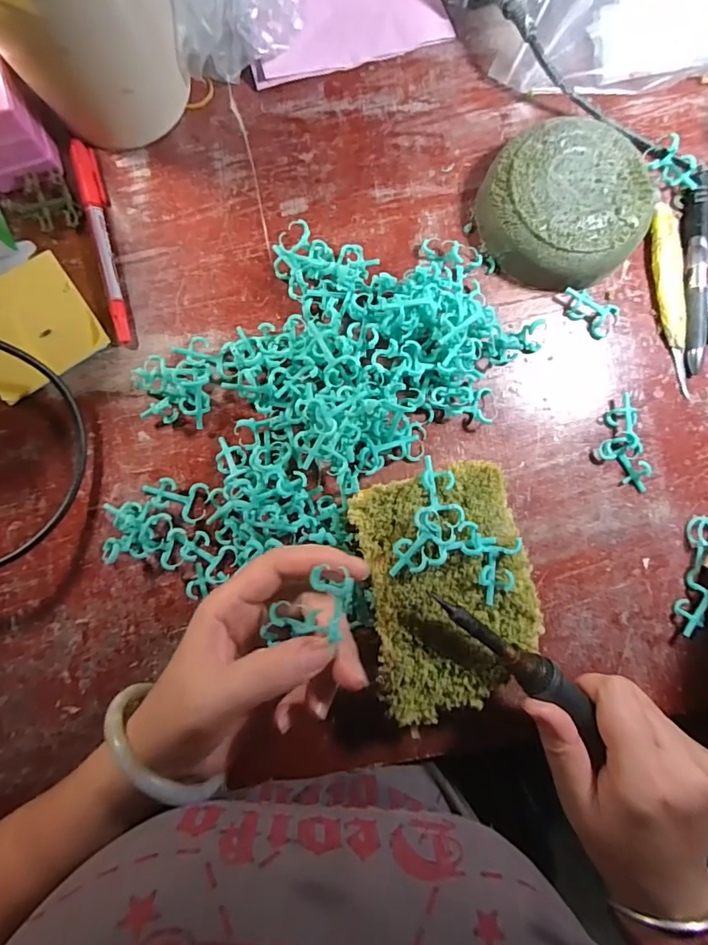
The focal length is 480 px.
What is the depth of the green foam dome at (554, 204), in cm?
31.5
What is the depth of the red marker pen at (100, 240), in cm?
31.5
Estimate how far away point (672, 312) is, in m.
0.321
